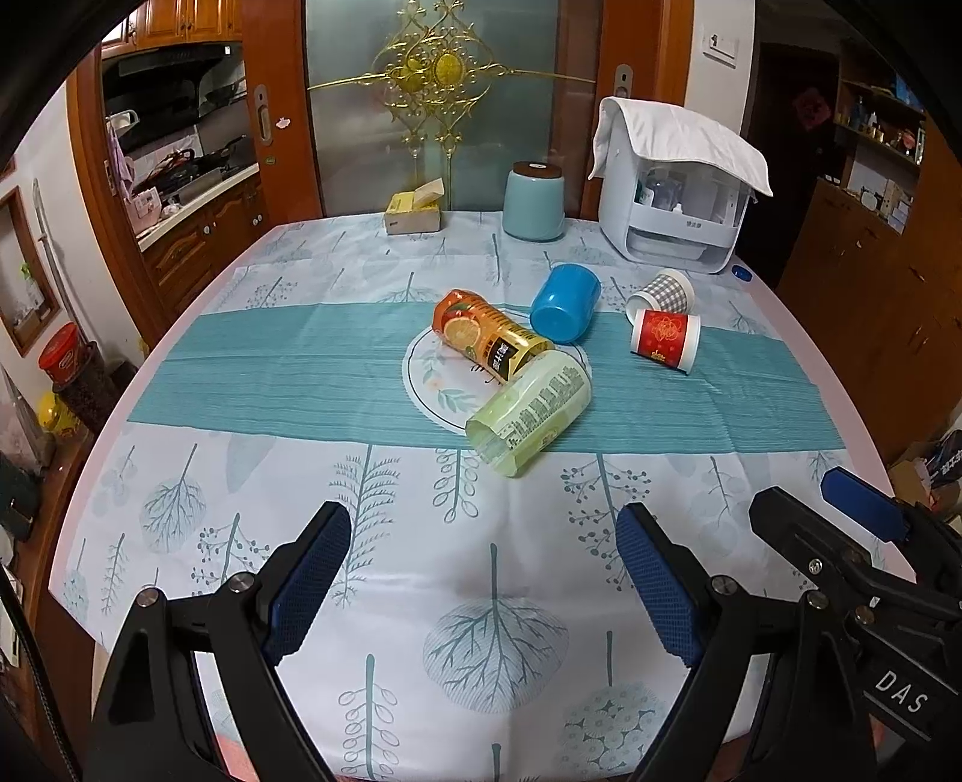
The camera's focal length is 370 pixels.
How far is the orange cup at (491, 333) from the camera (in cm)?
36.4
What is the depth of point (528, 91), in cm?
54.0
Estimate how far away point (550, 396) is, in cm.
28.7
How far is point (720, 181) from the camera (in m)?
0.440
